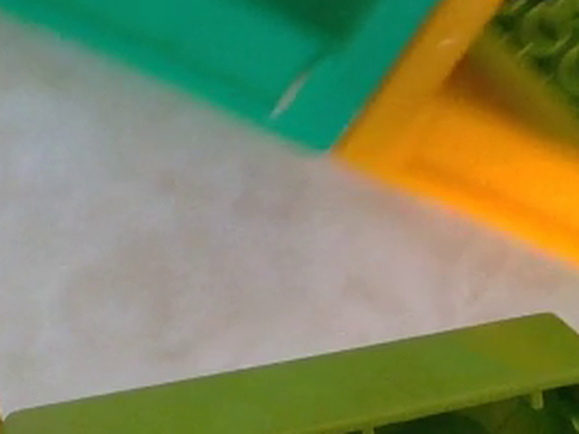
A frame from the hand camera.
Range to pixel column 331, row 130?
Somewhere near 7.8in.
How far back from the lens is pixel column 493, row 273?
Roughly 9.9in from the viewpoint.
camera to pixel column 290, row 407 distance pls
Its depth is about 3.3in.
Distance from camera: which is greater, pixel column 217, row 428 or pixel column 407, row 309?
Pixel column 407, row 309 lies farther out.
